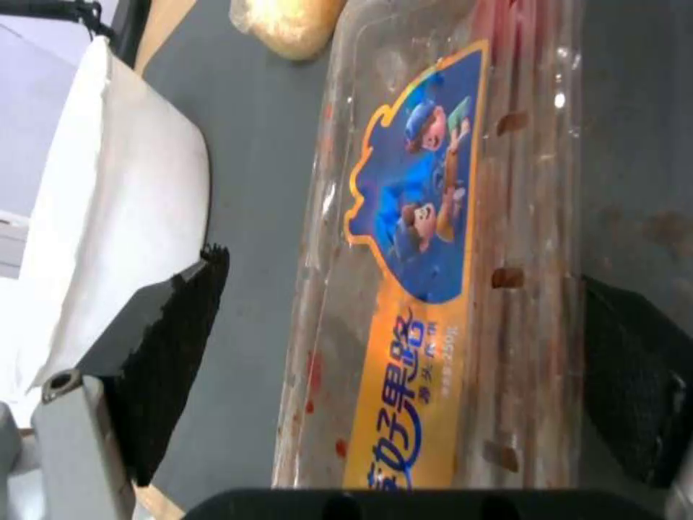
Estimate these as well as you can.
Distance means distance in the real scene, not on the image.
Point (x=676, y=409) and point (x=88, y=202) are 0.270 m apart.
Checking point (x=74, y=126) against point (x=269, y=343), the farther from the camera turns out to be point (x=74, y=126).
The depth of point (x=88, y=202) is 0.214 m.
